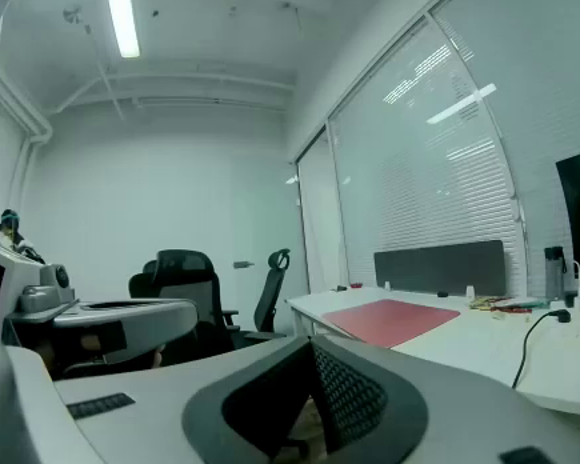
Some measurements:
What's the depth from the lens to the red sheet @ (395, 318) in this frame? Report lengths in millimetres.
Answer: 667 mm from the camera.
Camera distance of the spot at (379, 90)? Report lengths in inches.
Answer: Estimated at 47.6 in.
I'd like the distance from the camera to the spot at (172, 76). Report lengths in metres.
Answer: 2.129 m or so.
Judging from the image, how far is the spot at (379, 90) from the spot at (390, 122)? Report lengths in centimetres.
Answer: My estimate is 31.7 cm.
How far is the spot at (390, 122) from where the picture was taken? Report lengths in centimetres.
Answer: Depth: 114.8 cm.
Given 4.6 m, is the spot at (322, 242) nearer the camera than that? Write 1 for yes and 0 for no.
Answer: 1
